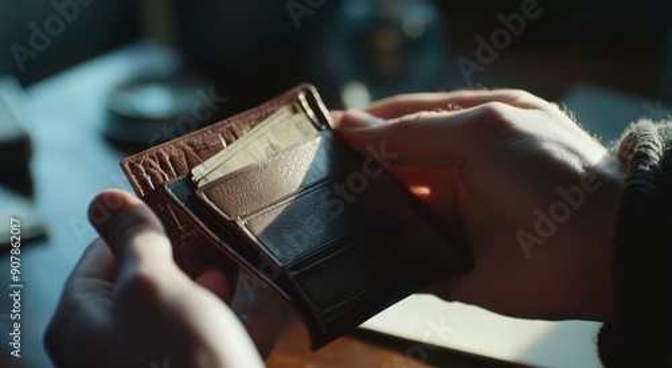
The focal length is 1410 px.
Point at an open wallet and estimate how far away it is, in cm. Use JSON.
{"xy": [299, 214], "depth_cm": 49.1}
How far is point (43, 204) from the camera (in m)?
0.585
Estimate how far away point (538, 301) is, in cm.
52.1
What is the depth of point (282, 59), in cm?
72.8
